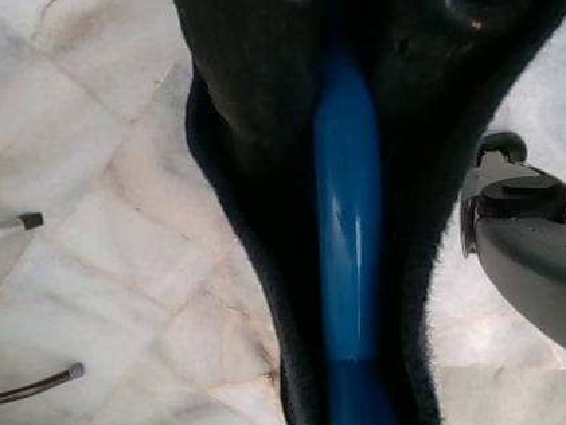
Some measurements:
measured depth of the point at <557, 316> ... 12.5 in
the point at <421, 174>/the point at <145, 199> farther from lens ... The point at <145, 199>
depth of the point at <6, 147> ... 35.4 in
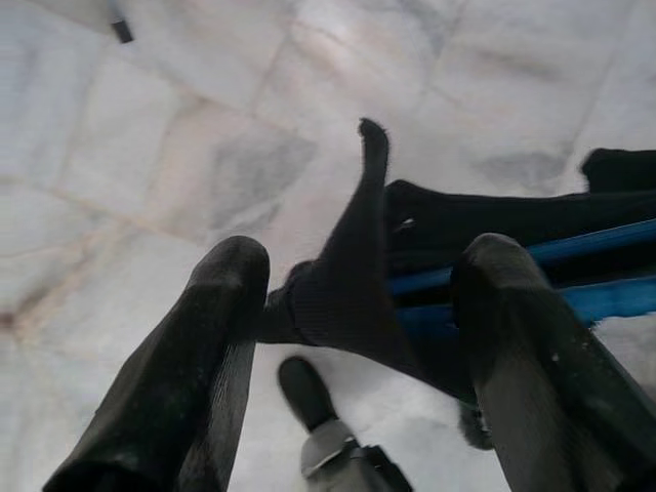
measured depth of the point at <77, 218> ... 26.4 in
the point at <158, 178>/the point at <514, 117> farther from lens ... The point at <514, 117>
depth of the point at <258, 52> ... 28.6 in
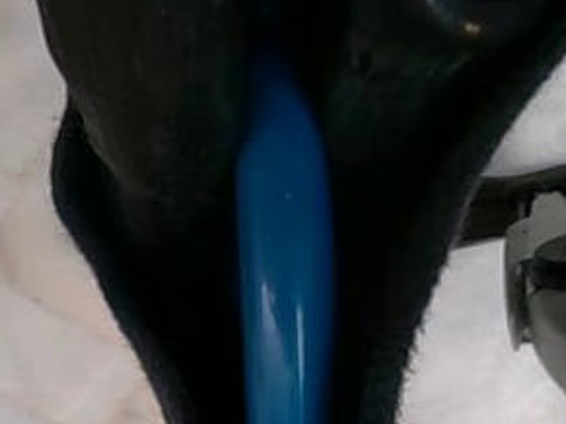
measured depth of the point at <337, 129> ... 2.8 in
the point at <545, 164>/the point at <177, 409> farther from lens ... The point at <545, 164>
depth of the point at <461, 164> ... 2.8 in
